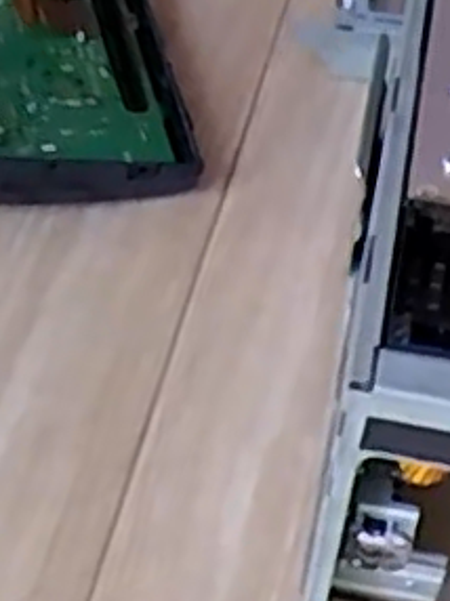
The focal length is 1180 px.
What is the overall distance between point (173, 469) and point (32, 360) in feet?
0.23

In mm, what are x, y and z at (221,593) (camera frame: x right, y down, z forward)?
(-1, 92, 370)

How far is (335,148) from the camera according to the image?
0.50m

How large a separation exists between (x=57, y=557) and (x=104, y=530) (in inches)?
0.66

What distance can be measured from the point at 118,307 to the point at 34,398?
0.163ft

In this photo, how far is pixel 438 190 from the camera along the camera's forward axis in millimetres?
267

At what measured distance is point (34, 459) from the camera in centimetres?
40.2

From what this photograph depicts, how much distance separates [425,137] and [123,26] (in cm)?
27.3

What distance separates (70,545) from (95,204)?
0.479 feet

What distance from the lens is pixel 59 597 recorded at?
0.37 m

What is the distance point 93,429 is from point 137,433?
0.01 metres

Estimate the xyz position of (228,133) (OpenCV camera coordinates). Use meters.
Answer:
(0.002, -0.070, 0.496)

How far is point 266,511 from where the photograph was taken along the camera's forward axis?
0.39 meters

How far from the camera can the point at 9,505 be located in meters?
0.39

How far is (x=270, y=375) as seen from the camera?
0.43 metres

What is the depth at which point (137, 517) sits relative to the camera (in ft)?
1.26

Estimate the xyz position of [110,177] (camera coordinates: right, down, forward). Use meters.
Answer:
(-0.044, -0.047, 0.458)

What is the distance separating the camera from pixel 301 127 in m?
0.50
